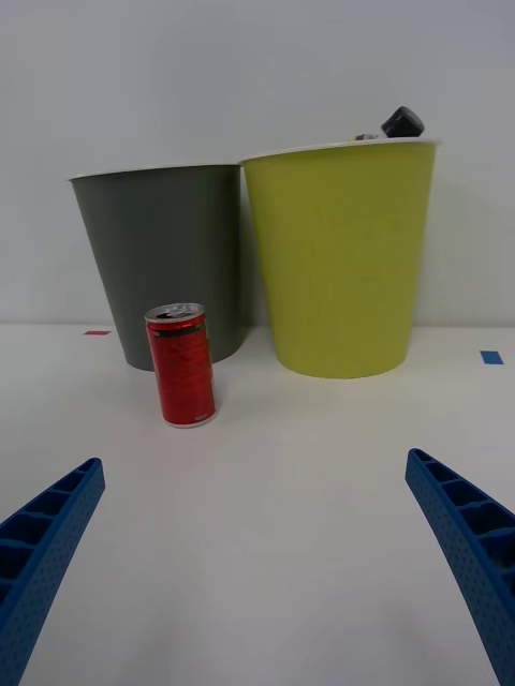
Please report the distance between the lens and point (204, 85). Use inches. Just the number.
20.7
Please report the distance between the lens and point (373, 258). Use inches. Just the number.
15.8
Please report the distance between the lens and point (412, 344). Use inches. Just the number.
20.8
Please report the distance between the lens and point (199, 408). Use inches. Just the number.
14.9
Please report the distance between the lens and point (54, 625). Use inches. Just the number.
8.5
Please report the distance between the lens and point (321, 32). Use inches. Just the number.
18.5
